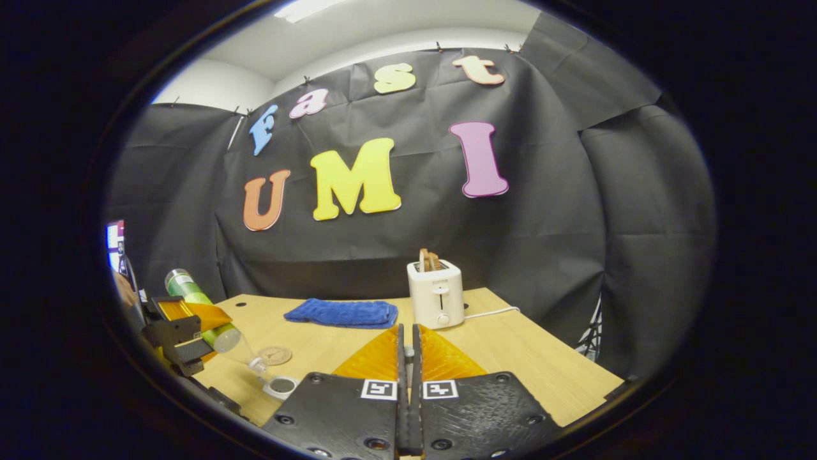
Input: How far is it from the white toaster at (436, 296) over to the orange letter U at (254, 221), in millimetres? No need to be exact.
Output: 855
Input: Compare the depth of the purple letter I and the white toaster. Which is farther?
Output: purple letter I
